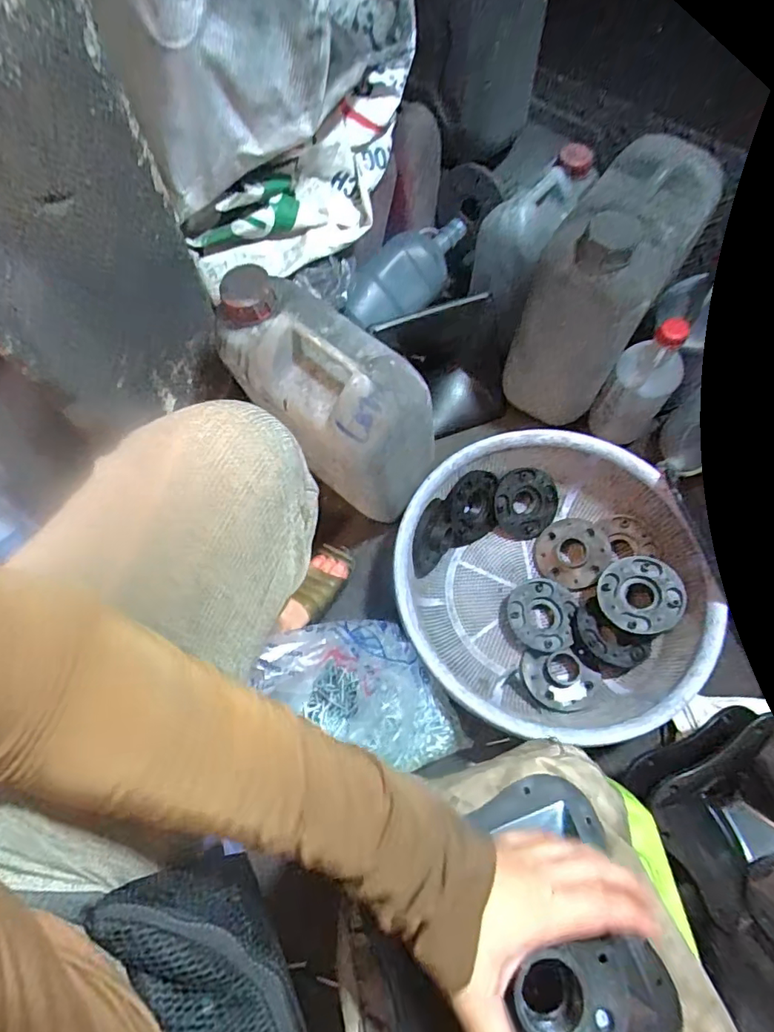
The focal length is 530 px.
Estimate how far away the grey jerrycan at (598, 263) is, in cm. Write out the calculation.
Edges: (688, 142), (516, 407)
Actual size ≈ 41.7 cm
Size in pixels = √((688 - 516)² + (407 - 142)²) = 316 px
Distance = focal length × actual size / size in pixels = 530 × 41.7 / 316 = 69.9 cm
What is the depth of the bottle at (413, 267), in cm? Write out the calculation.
Edges: (355, 322), (463, 220)
Actual size ≈ 23.9 cm
Size in pixels = √((463 - 355)² + (322 - 220)²) = 149 px
Distance = focal length × actual size / size in pixels = 530 × 23.9 / 149 = 85.0 cm
